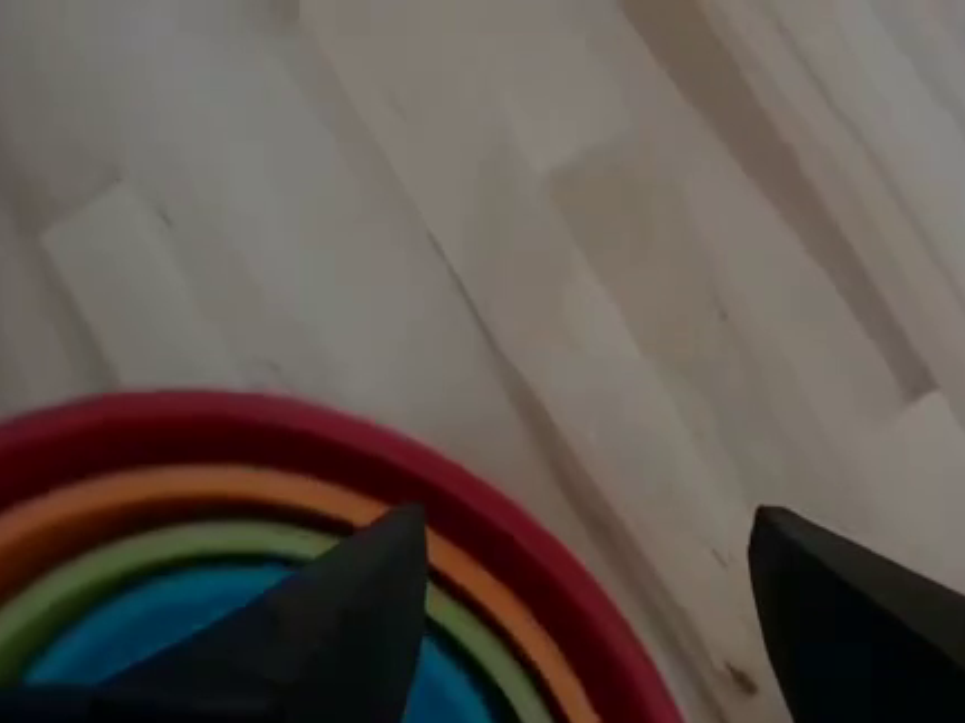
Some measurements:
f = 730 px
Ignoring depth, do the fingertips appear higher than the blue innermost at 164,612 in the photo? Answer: Yes
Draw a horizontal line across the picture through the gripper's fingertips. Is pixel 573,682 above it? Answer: No
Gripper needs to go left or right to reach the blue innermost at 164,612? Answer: Left
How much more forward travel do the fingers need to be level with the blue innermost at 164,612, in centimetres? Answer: 7.3 centimeters
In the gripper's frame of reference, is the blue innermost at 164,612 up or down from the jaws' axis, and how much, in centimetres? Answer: Down 6.9 centimeters
